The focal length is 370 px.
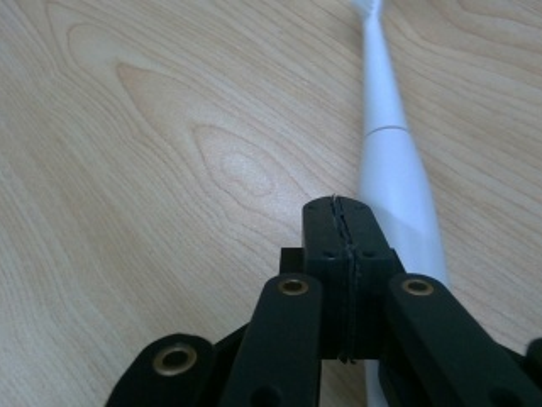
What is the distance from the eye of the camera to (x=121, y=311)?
5.09 inches

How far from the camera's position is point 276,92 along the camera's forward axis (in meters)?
0.154

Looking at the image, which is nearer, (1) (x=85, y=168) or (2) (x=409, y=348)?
(2) (x=409, y=348)

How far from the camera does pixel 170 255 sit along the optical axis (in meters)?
0.134

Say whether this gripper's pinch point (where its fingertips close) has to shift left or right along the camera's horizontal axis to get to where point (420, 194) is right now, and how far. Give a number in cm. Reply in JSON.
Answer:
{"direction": "right", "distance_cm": 2.3}

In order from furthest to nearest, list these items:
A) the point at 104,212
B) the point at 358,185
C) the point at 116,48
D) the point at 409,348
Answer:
1. the point at 116,48
2. the point at 104,212
3. the point at 358,185
4. the point at 409,348

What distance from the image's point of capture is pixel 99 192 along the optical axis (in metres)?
0.151

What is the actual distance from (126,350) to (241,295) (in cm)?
4.1

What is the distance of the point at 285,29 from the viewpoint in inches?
6.57

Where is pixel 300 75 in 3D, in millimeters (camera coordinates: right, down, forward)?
(13, -54, 155)

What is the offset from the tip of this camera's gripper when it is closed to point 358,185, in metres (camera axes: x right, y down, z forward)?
(0.011, -0.012, 0.011)

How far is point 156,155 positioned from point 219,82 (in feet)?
0.136

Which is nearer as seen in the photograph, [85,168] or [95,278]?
[95,278]

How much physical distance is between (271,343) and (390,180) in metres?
0.062

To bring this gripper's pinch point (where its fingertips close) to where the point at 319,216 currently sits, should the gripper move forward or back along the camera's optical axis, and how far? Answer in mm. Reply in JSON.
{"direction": "back", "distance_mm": 19}

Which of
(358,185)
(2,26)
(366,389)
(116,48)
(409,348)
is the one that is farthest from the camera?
(2,26)

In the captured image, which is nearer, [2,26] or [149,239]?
[149,239]

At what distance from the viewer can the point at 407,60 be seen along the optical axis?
0.486ft

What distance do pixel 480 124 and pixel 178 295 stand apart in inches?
4.91

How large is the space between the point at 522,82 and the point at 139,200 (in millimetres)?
155

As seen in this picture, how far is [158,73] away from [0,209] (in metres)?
0.085

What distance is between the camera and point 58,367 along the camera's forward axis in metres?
0.126

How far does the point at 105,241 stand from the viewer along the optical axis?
0.141 meters

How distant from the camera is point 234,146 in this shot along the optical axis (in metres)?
0.147

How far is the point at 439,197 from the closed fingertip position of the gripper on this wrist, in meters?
0.042

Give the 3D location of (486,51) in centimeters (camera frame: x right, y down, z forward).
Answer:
(8.8, -6.2, 14.2)

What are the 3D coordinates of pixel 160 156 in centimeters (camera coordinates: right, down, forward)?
(-4.4, -1.9, 15.2)
